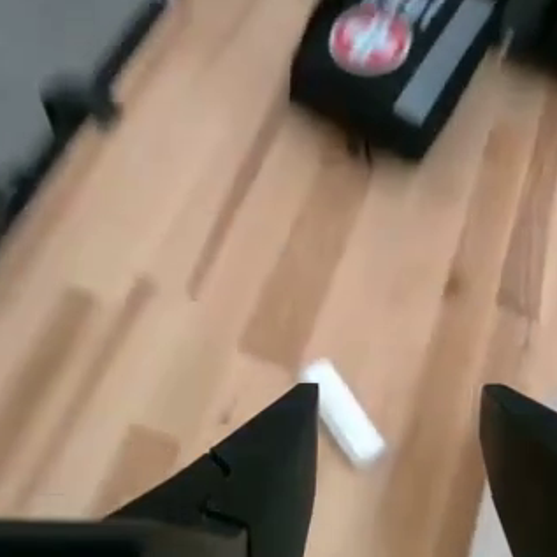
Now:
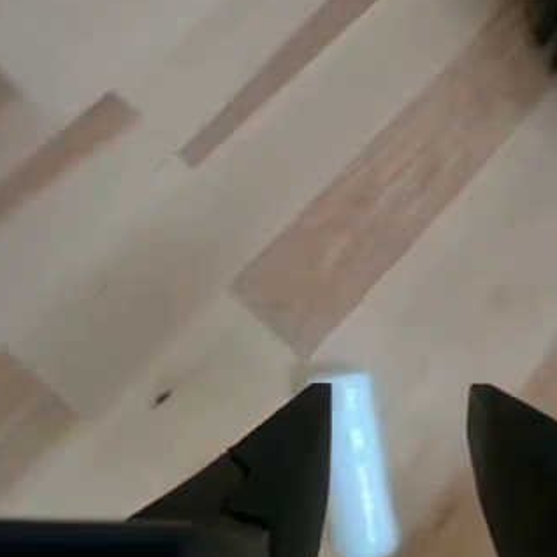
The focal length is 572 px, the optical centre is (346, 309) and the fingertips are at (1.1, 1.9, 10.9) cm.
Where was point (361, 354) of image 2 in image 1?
[324, 353]
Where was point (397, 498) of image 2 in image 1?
[379, 425]
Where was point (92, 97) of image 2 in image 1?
[130, 284]
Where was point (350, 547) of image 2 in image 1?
[355, 452]
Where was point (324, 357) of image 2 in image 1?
[305, 363]
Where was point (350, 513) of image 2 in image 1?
[350, 438]
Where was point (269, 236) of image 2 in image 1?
[248, 315]
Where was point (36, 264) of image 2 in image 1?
[132, 379]
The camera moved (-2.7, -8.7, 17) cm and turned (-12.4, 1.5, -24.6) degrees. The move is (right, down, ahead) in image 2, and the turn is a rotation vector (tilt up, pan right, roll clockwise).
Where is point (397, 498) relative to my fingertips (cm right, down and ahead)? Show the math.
Match in image 1: (379, 425)
Lens distortion: small
With the camera's turn undone = (379, 425) rotated by (12.4, -1.5, 24.6) degrees = (340, 303)
Shift in y = 303 − 498 = -195 px
Pixels from centre = 303 − 309 = -6 px
Depth = (focal length × move down − pixels from centre × move ahead) / shift = (572 × (-8.7) − (-6) × 17) / (-195) = (-4976.4 − (-102)) / (-195) = -4874.4 / (-195) = 25.0 cm
Right of the camera = (x − centre x) × depth / focal length = (397 − 346) × 25.0 / 572 = 2.2 cm
Down from the camera = (y − centre y) × depth / focal length = (498 − 309) × 25.0 / 572 = 8.3 cm
Offset = (right, down, depth) − fingertips = (2.2, 8.3, 25.0) − (1.1, 1.9, 10.9) = (1.1, 6.4, 14.1) cm
Between the fingers? no
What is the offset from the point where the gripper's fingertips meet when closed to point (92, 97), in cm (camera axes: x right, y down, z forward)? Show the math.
Match in image 1: (130, 284)
Lens distortion: small
With the camera's turn undone = (130, 284) rotated by (12.4, -1.5, 24.6) degrees = (161, 61)
Shift in x = 161 − 92 = 69 px
Pixels from centre = 161 − 346 = -185 px
Depth = (focal length × move right − pixels from centre × move ahead) / shift = (572 × (-2.7) − (-185) × 17) / 69 = (-1544.4 − (-3145)) / 69 = 1600.6 / 69 = 23.2 cm
Right of the camera = (x − centre x) × depth / focal length = (92 − 346) × 23.2 / 572 = -10.3 cm
Down from the camera = (y − centre y) × depth / focal length = (97 − 309) × 23.2 / 572 = -8.6 cm
Offset = (right, down, depth) − fingertips = (-10.3, -8.6, 23.2) − (1.1, 1.9, 10.9) = (-11.4, -10.5, 12.3) cm
Between the fingers? no
